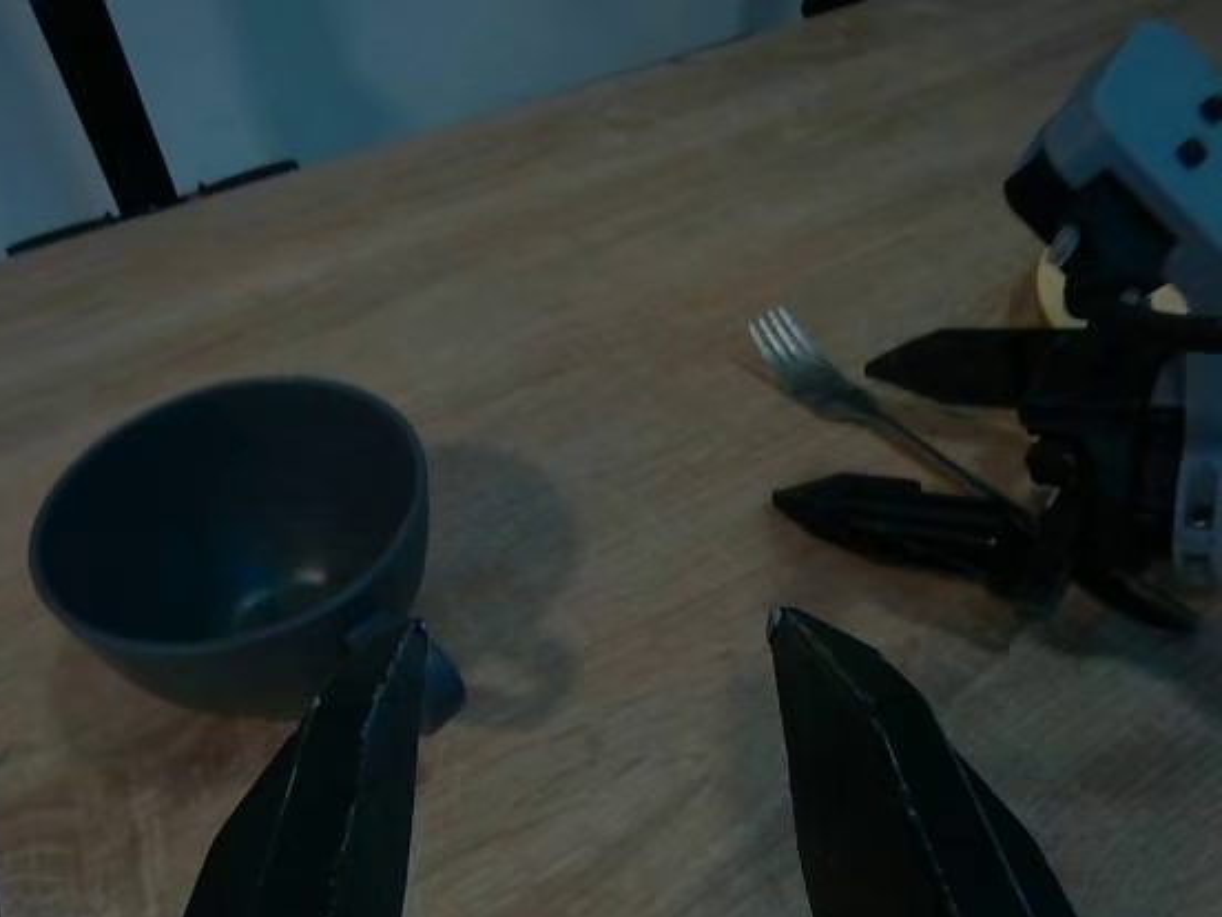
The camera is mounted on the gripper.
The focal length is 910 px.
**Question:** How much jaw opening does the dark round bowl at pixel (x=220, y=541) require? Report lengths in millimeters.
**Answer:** Around 95 mm across.

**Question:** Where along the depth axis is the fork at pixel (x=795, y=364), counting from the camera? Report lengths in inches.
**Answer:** The fork at pixel (x=795, y=364) sits about 13.5 in away.

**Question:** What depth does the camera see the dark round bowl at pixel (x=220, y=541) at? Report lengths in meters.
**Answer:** Looks like 0.261 m.

